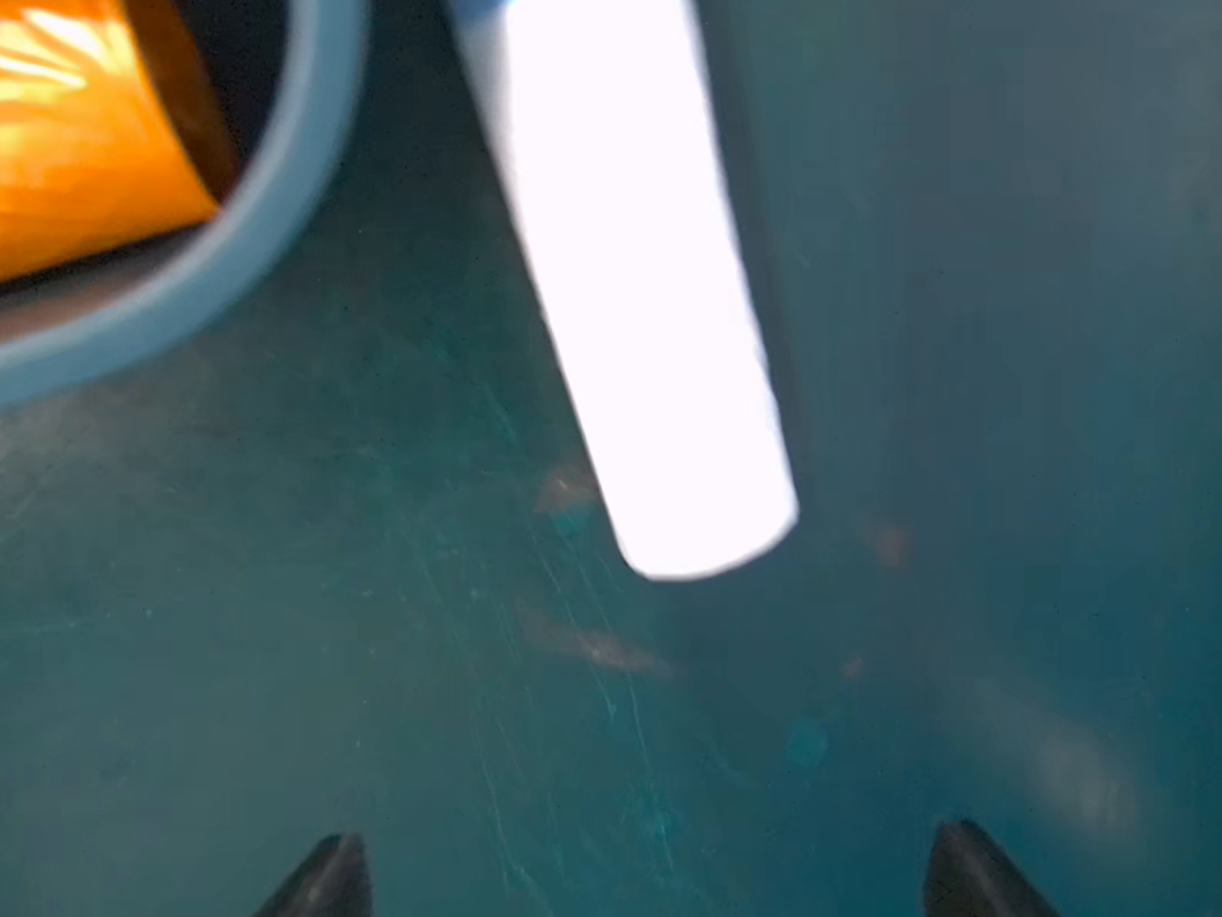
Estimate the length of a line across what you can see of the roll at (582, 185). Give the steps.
Physical span ≈ 4.5 cm
Opposite edges: (508, 207), (720, 147)
Span in the image = sqrt((720 - 508)^2 + (207 - 147)^2) = 220 px
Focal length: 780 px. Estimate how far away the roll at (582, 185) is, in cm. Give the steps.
Depth = focal length * physical span / span in the image = 780 * 4.5 / 220 = 16.0 cm
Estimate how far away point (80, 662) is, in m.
0.19
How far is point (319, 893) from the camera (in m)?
0.08
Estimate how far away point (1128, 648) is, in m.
0.30
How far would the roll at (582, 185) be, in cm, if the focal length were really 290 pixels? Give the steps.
Depth = focal length * physical span / span in the image = 290 * 4.5 / 220 = 5.9 cm
